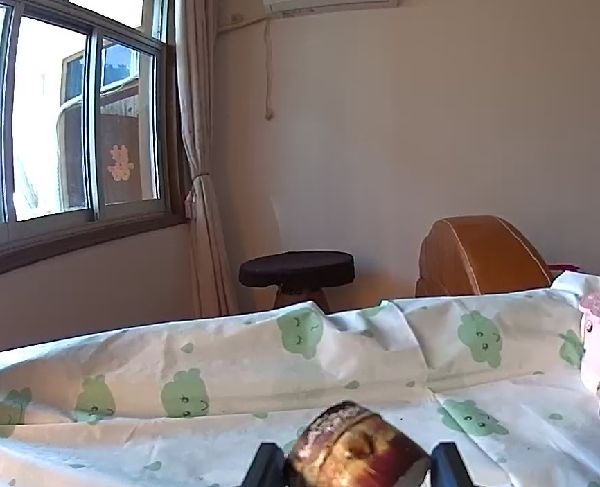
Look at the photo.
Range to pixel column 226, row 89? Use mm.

2578 mm, roughly.

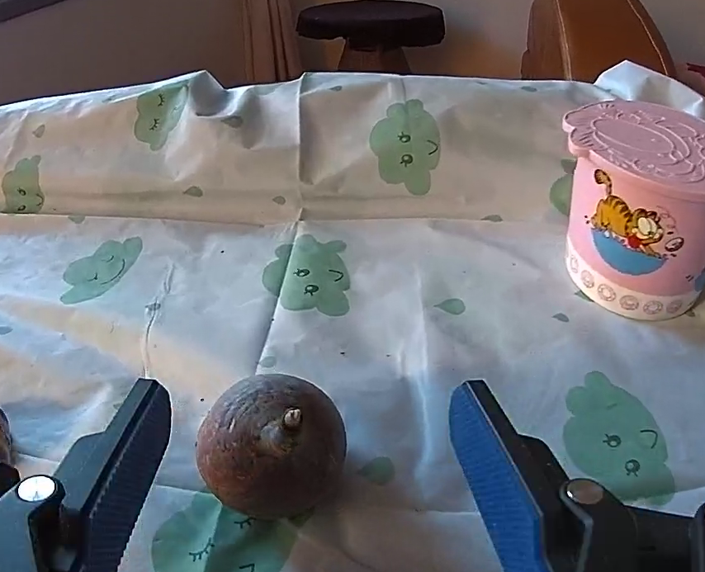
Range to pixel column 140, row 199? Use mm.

314 mm, roughly.

